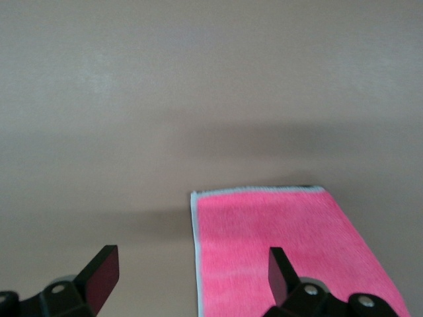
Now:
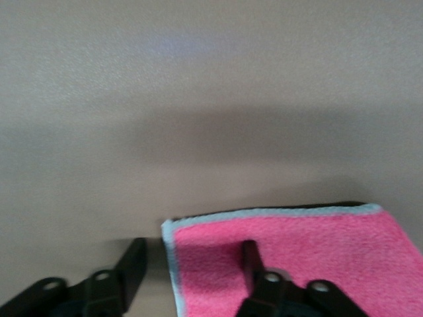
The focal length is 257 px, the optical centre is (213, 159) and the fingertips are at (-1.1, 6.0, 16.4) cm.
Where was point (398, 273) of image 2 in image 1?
[333, 230]
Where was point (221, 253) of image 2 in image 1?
[225, 215]
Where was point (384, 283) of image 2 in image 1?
[326, 237]
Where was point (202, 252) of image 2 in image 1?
[214, 214]
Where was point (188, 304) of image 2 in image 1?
[203, 248]
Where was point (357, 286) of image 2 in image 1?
[310, 240]
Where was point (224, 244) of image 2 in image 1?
[228, 209]
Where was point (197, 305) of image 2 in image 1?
[209, 249]
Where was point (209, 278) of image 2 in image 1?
[217, 231]
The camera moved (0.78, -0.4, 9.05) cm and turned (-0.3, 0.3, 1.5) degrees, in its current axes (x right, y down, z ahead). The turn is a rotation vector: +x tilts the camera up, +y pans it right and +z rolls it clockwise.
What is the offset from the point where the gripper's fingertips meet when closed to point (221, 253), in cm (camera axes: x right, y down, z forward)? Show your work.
Match in image 1: (225, 215)
Lens distortion: small
With the camera's turn undone = (225, 215) rotated by (0.3, -0.3, -1.5) degrees = (225, 213)
Shift in y = 213 - 253 = -40 px
Pixels from centre = 213 - 159 = 54 px
Depth = (focal length × move down - pixels from centre × move ahead) / shift = (257 × (-0.4) - 54 × 9.05) / (-40) = (-102.8 - 488.7) / (-40) = -591.5 / (-40) = 14.8 cm
Right of the camera = (x - centre x) × depth / focal length = (221 - 213) × 14.8 / 257 = 0.5 cm
Down from the camera = (y - centre y) × depth / focal length = (253 - 159) × 14.8 / 257 = 5.4 cm
Offset = (right, down, depth) - fingertips = (0.5, 5.4, 14.8) - (-1.1, 6.0, 16.4) = (1.6, -0.6, -1.6) cm
Would closing now pinch that exact spot? yes
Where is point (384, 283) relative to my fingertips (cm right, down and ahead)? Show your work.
Match in image 1: (326, 237)
Lens distortion: small
With the camera's turn undone = (326, 237) rotated by (0.3, -0.3, -1.5) degrees = (326, 232)
Shift in x = 326 - 384 = -58 px
Pixels from centre = 326 - 213 = 113 px
Depth = (focal length × move right - pixels from centre × move ahead) / shift = (257 × 0.78 - 113 × 9.05) / (-58) = (200.46 - 1022.65) / (-58) = -822.19 / (-58) = 14.2 cm
Right of the camera ≈ 9.7 cm
Down from the camera ≈ 6.9 cm
Offset = (right, down, depth) - fingertips = (9.7, 6.9, 14.2) - (-1.1, 6.0, 16.4) = (10.8, 0.9, -2.2) cm
Would closing now pinch that exact spot? no
